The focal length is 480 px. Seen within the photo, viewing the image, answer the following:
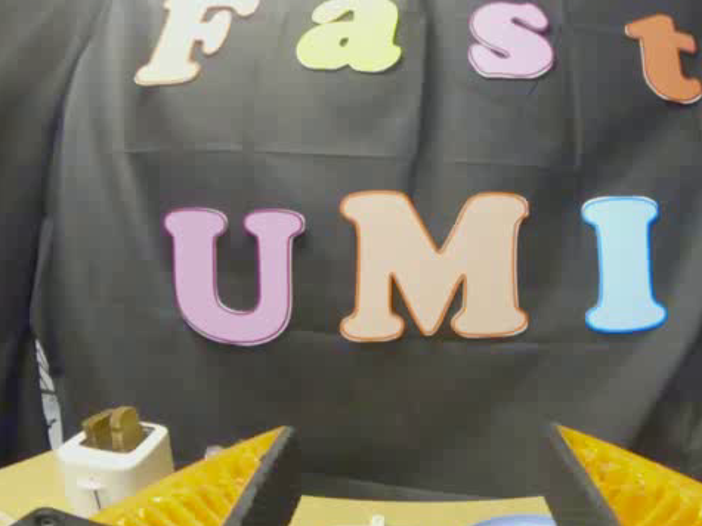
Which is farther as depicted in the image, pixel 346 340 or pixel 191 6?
pixel 191 6

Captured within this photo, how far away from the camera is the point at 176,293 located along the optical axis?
0.973 meters

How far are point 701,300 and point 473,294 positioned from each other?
0.451 meters

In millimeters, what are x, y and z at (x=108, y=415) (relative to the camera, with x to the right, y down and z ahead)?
(-377, 264, 638)

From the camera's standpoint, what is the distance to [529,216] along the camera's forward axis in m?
0.871

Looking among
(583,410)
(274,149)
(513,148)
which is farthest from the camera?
(274,149)

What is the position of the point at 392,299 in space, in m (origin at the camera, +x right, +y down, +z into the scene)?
(0.076, 0.078, 0.904)

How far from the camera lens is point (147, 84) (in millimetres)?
1052

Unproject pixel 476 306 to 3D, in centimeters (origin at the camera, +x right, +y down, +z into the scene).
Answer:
(22.9, 9.4, 86.7)

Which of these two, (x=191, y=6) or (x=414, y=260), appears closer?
(x=414, y=260)

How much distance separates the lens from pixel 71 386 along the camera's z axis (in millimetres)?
978

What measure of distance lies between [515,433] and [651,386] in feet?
0.920

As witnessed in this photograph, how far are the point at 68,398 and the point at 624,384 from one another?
47.75 inches

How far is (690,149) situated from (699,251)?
0.837ft

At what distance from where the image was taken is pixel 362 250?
0.917m

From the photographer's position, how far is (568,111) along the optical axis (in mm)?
875

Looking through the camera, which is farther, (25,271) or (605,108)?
(25,271)

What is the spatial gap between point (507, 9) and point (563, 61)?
0.203 meters

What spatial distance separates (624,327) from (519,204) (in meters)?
0.340

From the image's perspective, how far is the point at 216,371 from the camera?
36.98 inches

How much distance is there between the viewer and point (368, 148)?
94.3 centimetres

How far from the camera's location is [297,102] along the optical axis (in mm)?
983

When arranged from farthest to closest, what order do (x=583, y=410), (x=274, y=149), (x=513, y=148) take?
(x=274, y=149)
(x=513, y=148)
(x=583, y=410)
